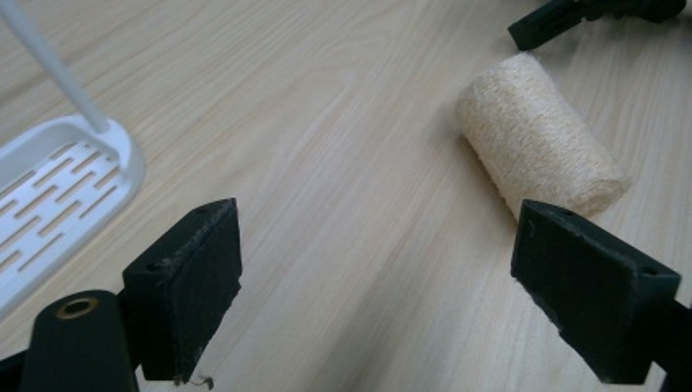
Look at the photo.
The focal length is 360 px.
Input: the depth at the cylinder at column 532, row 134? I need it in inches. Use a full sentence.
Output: The depth of the cylinder at column 532, row 134 is 6.2 in.
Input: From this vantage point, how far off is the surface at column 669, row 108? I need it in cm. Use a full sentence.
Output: Measured from the camera, the surface at column 669, row 108 is 23.4 cm away.
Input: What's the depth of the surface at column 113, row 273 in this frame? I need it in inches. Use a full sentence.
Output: The range from the camera to the surface at column 113, row 273 is 6.4 in.
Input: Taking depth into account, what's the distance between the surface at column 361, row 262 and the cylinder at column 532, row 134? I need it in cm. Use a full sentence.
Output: Taking depth into account, the surface at column 361, row 262 and the cylinder at column 532, row 134 are 9.7 cm apart.
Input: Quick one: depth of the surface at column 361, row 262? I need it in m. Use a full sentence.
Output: The surface at column 361, row 262 sits 0.169 m from the camera.
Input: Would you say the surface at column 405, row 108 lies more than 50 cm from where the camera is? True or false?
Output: False.
